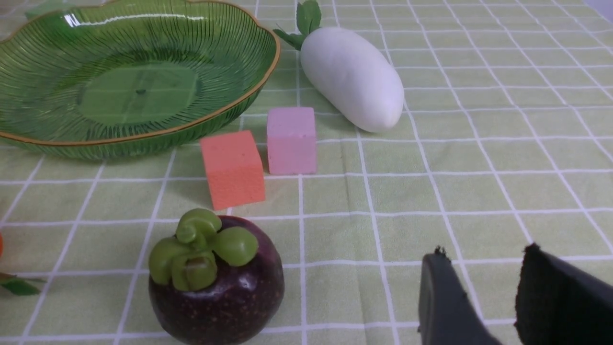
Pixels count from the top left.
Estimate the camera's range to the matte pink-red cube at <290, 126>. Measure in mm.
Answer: 299
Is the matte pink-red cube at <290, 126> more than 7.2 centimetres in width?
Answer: no
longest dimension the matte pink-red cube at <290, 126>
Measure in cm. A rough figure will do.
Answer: 5
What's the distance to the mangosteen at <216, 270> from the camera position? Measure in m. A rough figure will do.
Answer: 0.19
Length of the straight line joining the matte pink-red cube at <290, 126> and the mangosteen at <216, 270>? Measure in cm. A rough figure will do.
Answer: 13
